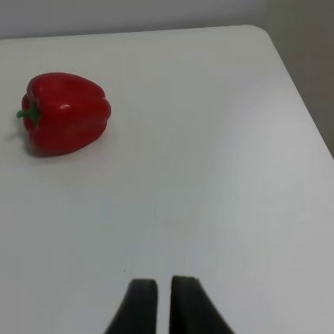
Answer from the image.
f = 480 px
the red bell pepper at 65,111 est. width (centimetres):
9.0
lens-to-red bell pepper at 65,111 distance (centimetres):
48.3
